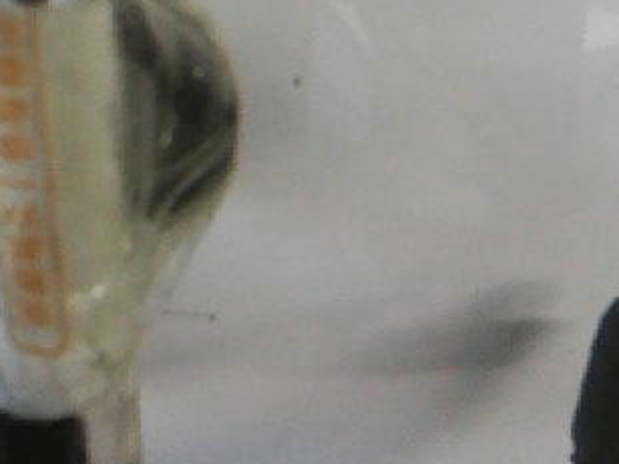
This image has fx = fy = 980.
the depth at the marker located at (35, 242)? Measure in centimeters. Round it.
8 cm.
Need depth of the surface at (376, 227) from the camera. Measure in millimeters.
129 mm.
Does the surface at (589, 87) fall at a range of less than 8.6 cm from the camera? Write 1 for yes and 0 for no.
0
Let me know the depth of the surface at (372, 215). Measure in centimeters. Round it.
13 cm.
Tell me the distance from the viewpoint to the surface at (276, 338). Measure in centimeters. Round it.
14 cm.
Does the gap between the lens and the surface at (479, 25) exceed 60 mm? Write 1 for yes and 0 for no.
1
